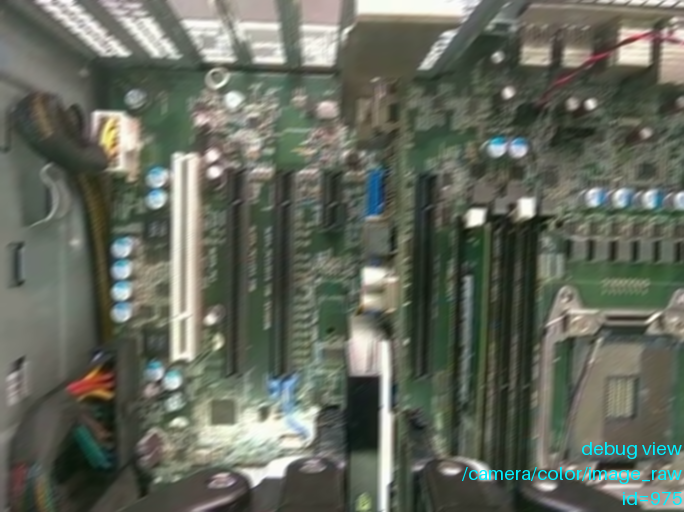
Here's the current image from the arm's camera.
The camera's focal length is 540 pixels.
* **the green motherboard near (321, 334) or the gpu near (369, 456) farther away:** the green motherboard
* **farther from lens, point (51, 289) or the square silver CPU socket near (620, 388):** the square silver CPU socket near (620, 388)
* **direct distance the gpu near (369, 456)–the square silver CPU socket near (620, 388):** 17.1 cm
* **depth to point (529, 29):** 22.0 cm
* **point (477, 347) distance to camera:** 24.0 cm
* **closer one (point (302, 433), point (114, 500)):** point (114, 500)
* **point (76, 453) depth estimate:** 19.3 cm
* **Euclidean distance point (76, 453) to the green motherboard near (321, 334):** 10.5 cm
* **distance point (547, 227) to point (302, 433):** 13.9 cm
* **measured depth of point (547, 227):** 22.8 cm
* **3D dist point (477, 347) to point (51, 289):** 17.5 cm
